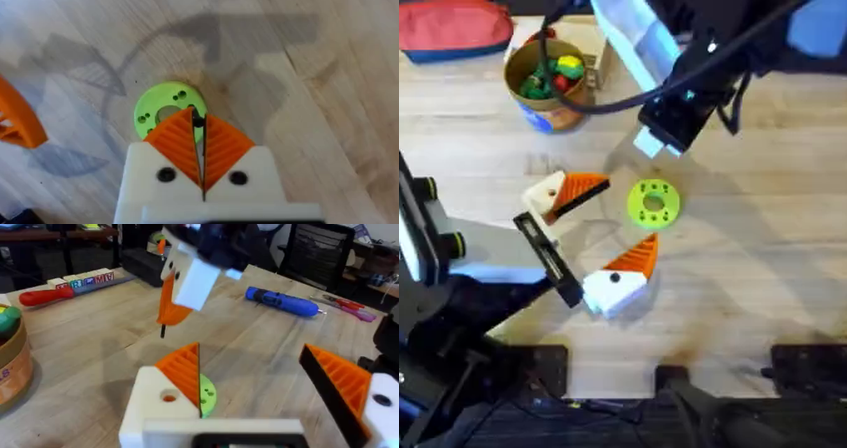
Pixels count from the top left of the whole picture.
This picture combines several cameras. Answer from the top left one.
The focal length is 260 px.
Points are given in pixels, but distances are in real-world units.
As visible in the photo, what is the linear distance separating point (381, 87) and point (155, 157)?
300mm

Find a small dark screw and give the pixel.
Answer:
[197,121]

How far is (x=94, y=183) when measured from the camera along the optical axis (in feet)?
1.16

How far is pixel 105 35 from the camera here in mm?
290

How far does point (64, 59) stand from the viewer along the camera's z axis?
29.9cm

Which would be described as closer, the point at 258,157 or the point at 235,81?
the point at 258,157

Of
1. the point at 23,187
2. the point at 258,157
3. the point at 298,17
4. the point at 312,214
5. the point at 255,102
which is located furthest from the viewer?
the point at 23,187

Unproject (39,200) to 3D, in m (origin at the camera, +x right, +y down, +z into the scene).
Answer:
(-0.225, 0.125, 0.360)

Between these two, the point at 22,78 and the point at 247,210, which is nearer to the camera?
the point at 247,210

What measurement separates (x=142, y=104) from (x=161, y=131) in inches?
5.32

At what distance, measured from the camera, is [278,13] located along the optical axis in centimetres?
28.2

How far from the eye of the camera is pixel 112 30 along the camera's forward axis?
28.8cm

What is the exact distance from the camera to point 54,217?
0.37 meters

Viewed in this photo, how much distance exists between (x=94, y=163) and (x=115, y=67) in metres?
0.14

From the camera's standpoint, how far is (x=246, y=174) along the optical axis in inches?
5.68

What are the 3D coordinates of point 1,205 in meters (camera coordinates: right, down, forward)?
(-0.282, 0.133, 0.363)

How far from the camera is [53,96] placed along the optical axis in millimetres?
313
